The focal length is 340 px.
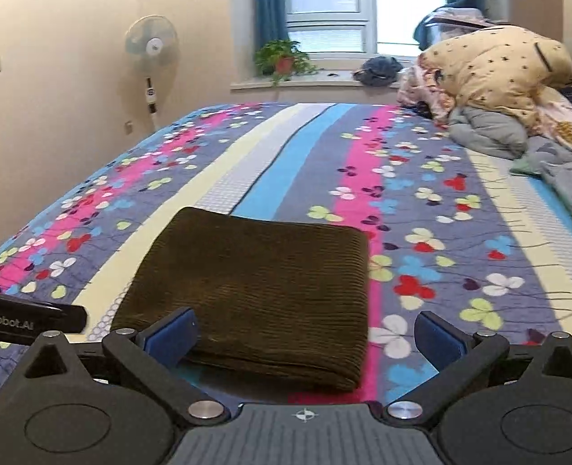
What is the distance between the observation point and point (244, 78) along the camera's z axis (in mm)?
2325

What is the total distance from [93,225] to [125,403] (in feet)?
2.733

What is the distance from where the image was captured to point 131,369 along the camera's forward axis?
7.0 cm

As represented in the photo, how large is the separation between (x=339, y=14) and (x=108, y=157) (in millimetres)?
2164

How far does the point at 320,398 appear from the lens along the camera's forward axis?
1.189 ft

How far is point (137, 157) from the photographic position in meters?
1.178

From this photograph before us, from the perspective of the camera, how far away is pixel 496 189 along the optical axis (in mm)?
793

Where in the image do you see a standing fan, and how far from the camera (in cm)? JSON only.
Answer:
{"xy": [152, 52], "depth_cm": 189.0}

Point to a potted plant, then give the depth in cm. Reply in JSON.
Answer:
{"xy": [283, 58], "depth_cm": 225.3}

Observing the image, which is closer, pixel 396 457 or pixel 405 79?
pixel 396 457

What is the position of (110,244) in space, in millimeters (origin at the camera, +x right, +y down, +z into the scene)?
(-387, 26, 672)

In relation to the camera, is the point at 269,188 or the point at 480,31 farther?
the point at 480,31

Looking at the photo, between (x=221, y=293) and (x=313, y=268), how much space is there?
13.4cm

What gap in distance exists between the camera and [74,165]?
71.53 inches

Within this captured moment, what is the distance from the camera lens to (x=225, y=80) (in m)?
2.214

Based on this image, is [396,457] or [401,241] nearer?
[396,457]

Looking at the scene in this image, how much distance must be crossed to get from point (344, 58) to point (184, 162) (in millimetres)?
2019

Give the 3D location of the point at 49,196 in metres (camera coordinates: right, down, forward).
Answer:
(-1.416, -0.210, 1.654)

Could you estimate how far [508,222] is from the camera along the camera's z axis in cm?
65.7
